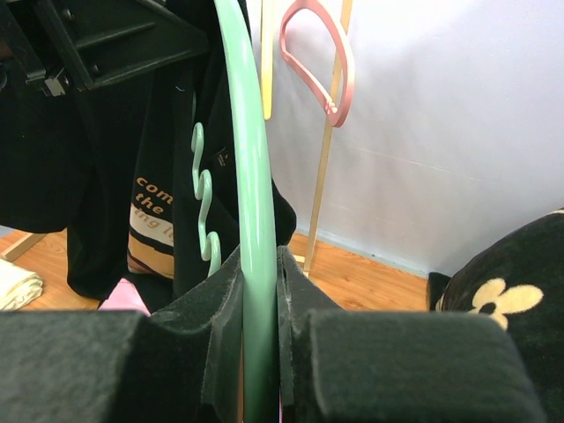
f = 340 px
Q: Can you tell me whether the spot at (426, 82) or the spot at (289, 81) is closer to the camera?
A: spot at (426, 82)
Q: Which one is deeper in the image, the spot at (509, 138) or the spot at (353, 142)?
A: spot at (353, 142)
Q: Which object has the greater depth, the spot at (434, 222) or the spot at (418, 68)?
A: spot at (434, 222)
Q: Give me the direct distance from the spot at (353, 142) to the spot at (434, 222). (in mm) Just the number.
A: 236
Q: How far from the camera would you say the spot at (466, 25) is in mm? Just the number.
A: 539
